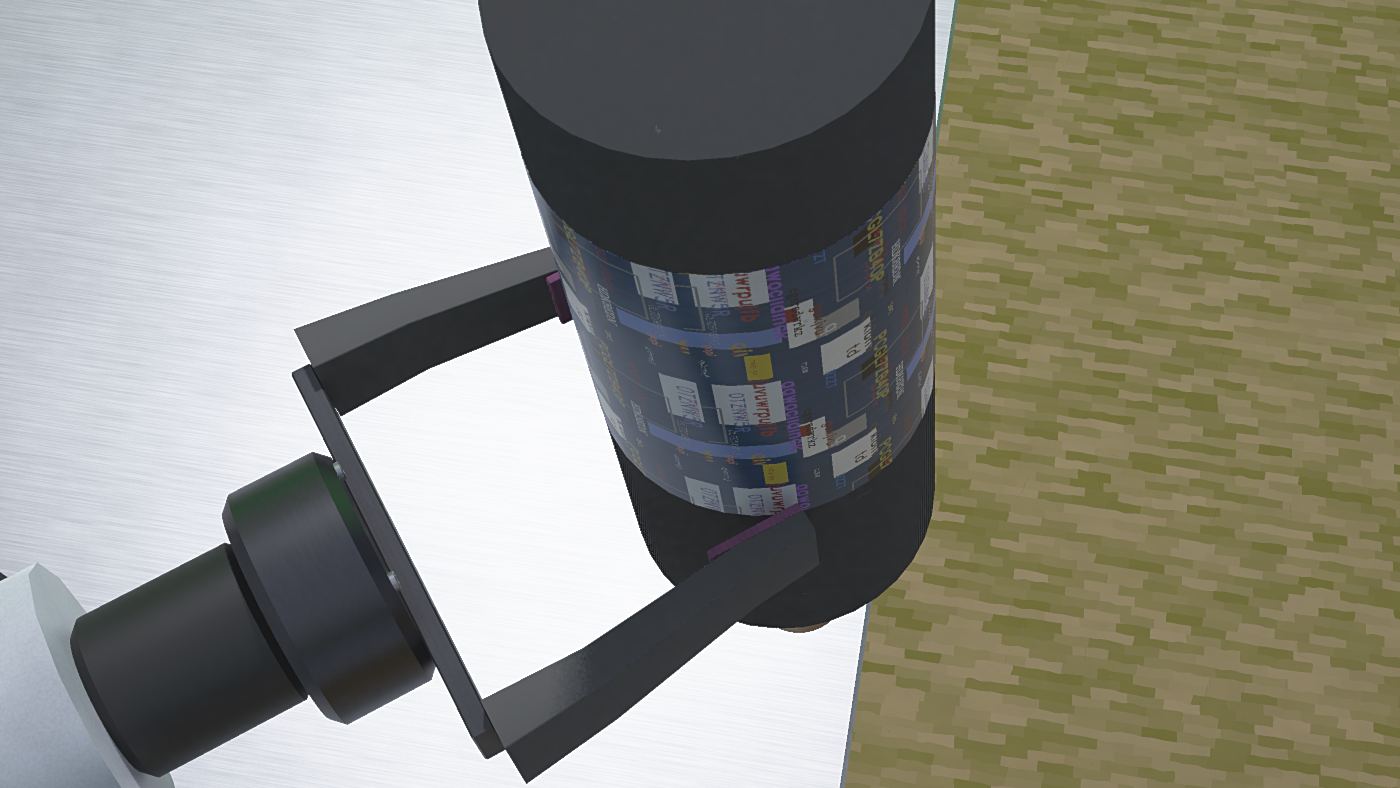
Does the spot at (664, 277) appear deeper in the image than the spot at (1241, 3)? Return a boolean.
False
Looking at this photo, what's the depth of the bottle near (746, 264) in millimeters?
393mm.
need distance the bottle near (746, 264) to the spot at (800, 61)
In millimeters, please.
44mm.
